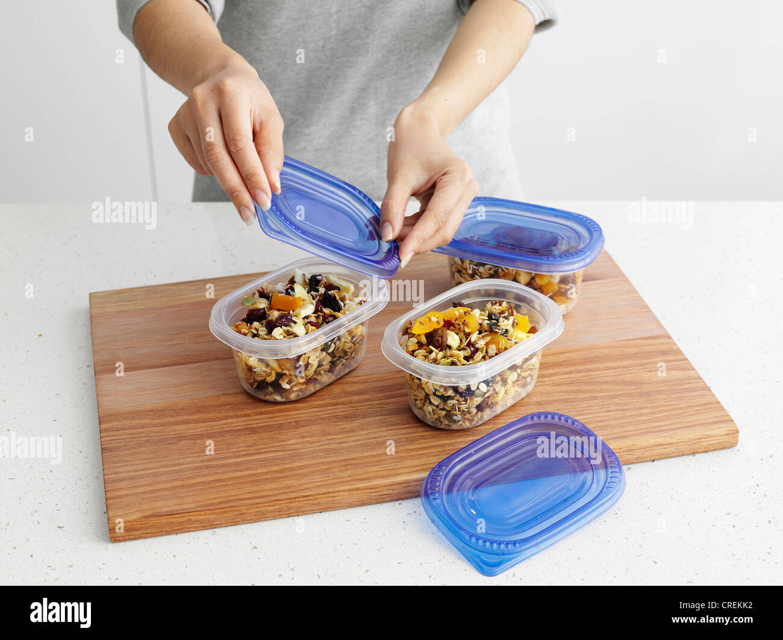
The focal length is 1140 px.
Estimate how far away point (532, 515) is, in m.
0.722
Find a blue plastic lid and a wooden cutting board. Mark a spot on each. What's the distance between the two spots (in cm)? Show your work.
Blue plastic lid: pixel (521, 490), depth ≈ 73.8 cm
Wooden cutting board: pixel (353, 410), depth ≈ 80.6 cm
Offset in the image plane ≈ 12.0 cm
Depth offset = 80.6 − 73.8 = 6.8 cm
Distance = √(offset in the image plane² + depth offset²) = √(12.0² + 6.8²) = 13.8 cm
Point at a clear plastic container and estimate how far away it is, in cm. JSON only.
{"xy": [478, 378], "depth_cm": 75.8}
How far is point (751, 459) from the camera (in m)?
0.775
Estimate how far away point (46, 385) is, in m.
0.838
